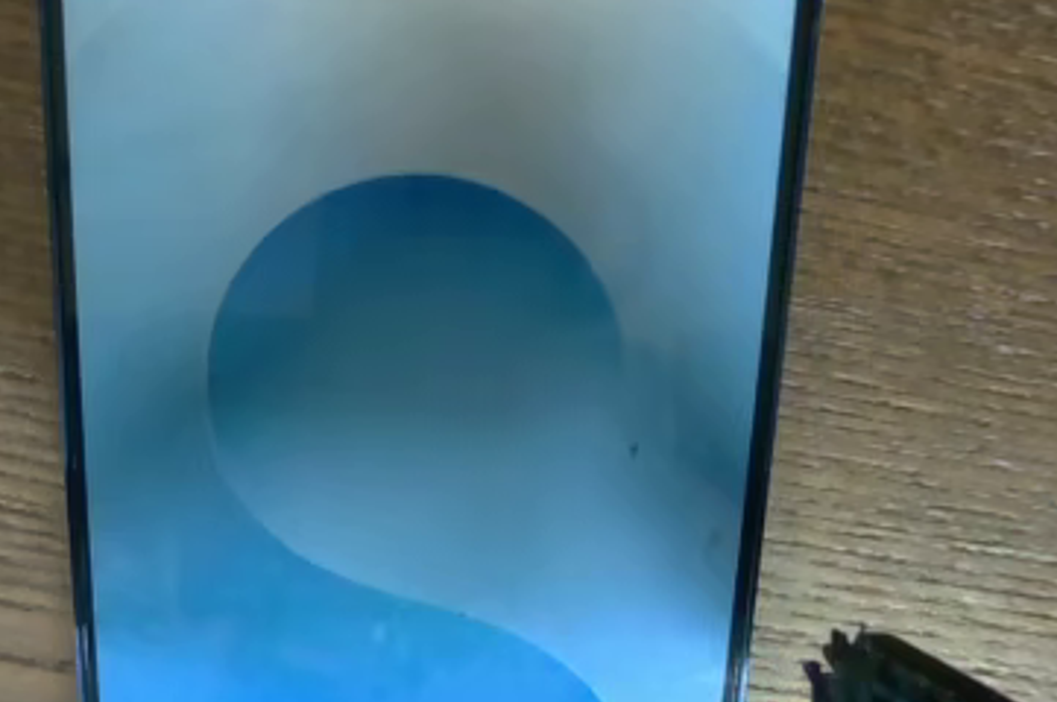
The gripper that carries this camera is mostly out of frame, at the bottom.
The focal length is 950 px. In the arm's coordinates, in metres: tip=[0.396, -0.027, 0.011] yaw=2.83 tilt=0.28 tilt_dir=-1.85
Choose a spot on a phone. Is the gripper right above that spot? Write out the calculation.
Phone: pixel (426, 95)
Where the gripper would land: (400, 620)
Error right in the image ~ 0.002 m
Error up in the image ~ 0.058 m
Image right, in the arm's axes = (cos(yaw), sin(yaw)) = (cos(2.83), sin(2.83)) = (-0.952, 0.307)
Image up, in the arm's axes = (-sin(yaw), cos(yaw)) = (-0.307, -0.952)
Move = error right * image right + error up * image up = 0.002 * (-0.952, 0.307) + 0.058 * (-0.307, -0.952) = (-0.020, -0.055) m
Target = tip + move = (0.396, -0.027) + (-0.020, -0.055) = (0.376, -0.082) m
Length of the move = sqrt((-0.020)**2 + (-0.055)**2) = 0.059 m
Lined up (within 0.02 m)? 0.059 >= 0.02, so no
